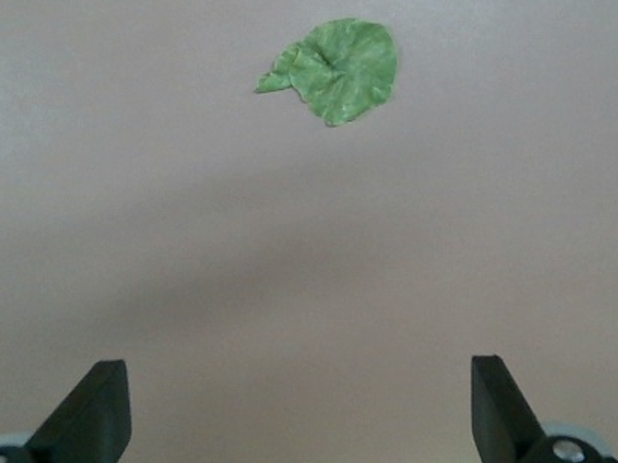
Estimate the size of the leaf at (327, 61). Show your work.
Physical size: about 11.1 cm
Opposite edges: (293, 45), (390, 92)
Size in the image = sqrt((390 - 293)^2 + (92 - 45)^2) = 108 px
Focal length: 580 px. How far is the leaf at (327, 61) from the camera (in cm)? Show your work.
Depth = focal length * physical size / size in the image = 580 * 11.1 / 108 = 59.6 cm
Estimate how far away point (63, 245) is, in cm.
63.5
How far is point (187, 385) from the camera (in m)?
0.659
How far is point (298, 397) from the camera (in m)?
0.659
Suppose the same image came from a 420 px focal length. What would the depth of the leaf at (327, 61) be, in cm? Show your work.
Depth = focal length * physical size / size in the image = 420 * 11.1 / 108 = 43.2 cm
